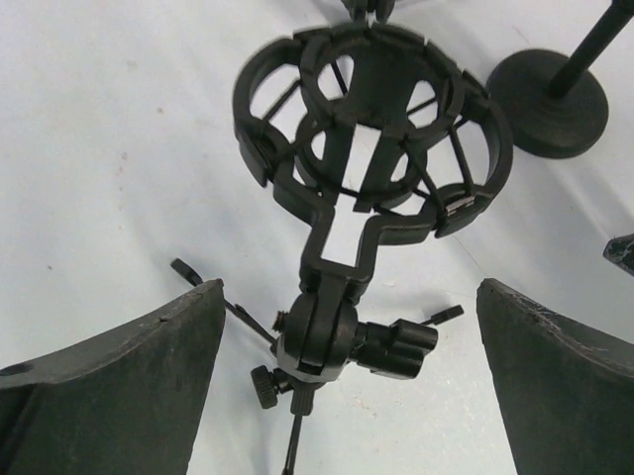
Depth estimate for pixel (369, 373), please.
Roughly 281 mm.
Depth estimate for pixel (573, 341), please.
Roughly 86 mm.
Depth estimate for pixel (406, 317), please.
Roughly 295 mm.
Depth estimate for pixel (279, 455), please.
Roughly 262 mm.
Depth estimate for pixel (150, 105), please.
Roughly 348 mm.
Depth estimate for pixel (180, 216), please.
Roughly 315 mm.
